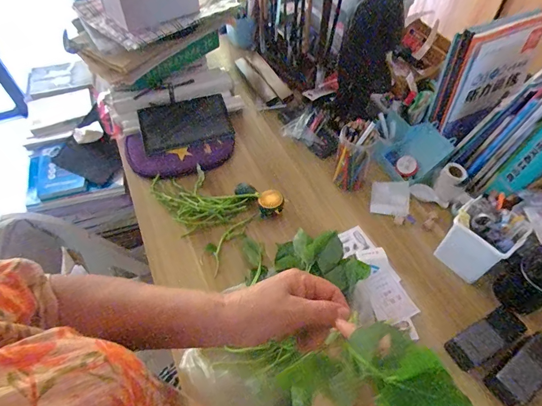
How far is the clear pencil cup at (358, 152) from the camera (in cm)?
79.5
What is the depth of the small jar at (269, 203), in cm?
79.1
